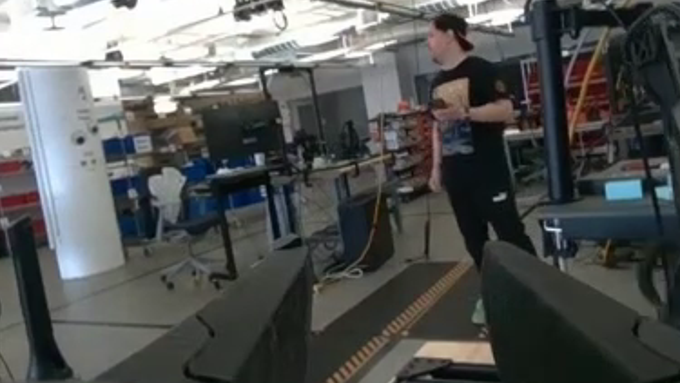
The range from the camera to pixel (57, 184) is 195.5 in.
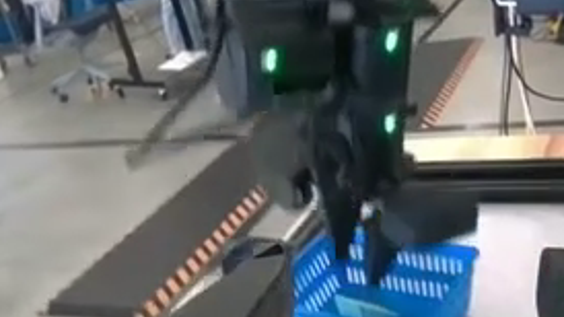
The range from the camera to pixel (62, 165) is 149.1 in.
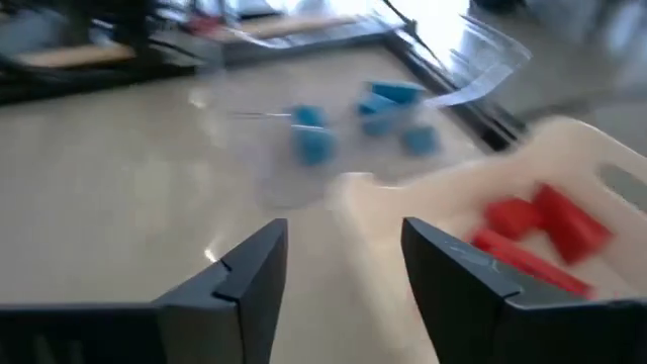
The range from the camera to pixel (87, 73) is 17.9 in.
